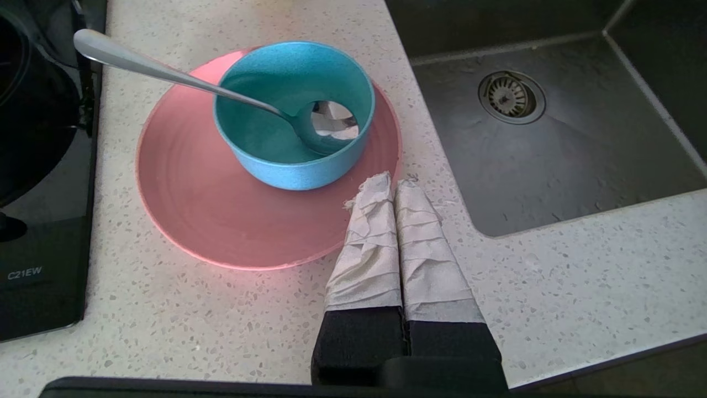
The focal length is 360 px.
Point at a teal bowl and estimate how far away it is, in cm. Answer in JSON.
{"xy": [290, 73], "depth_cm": 29.7}
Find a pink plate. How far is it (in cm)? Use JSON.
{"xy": [249, 225], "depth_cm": 26.4}
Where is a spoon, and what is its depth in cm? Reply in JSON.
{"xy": [325, 125], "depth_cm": 27.4}
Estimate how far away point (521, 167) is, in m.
0.57
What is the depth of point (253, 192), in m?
0.28
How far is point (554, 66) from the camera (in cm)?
66.5
